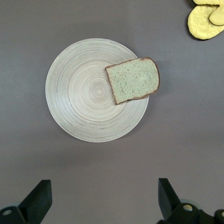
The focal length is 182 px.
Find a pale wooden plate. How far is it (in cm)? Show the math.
Position in the image: (83, 98)
Endpoints: (80, 41), (109, 140)
Apparent size = √((109 − 80)² + (140 − 41)²) = 103 px
Real size ≈ 30.2 cm
Depth = focal length × real size ÷ apparent size = 182 × 30.2 ÷ 103 = 53.4 cm
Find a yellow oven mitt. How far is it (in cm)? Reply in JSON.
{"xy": [220, 13], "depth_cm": 50.5}
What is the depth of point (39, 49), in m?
0.55
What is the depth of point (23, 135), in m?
0.58
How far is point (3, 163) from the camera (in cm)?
59.3
